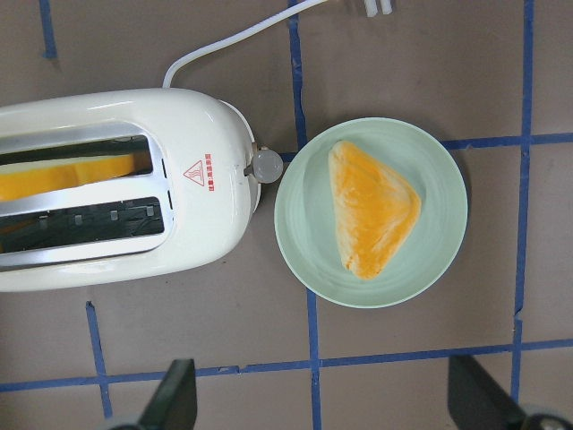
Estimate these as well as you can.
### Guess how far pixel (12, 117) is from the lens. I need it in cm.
26.6

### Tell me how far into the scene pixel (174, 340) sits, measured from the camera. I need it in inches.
18.4

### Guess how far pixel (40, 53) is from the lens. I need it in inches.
16.0

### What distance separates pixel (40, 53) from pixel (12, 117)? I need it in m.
0.184

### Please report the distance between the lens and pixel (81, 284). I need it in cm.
29.2

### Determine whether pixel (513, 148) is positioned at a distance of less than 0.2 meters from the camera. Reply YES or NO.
NO

